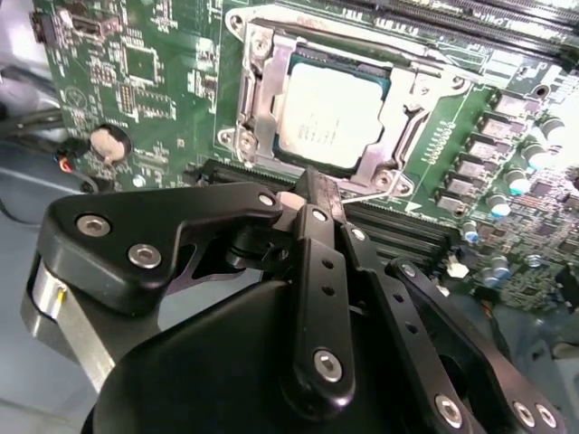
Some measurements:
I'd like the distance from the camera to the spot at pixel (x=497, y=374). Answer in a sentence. Measured from the camera, the spot at pixel (x=497, y=374) is 8.9cm away.
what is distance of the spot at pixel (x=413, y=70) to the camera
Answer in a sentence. Seen from the camera, the spot at pixel (x=413, y=70) lies at a depth of 14.1cm.
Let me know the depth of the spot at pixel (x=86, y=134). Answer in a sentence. Relative to the camera, the spot at pixel (x=86, y=134) sits at a depth of 20.3cm.
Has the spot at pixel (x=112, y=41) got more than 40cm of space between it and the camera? no
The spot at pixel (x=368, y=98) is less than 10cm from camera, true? no
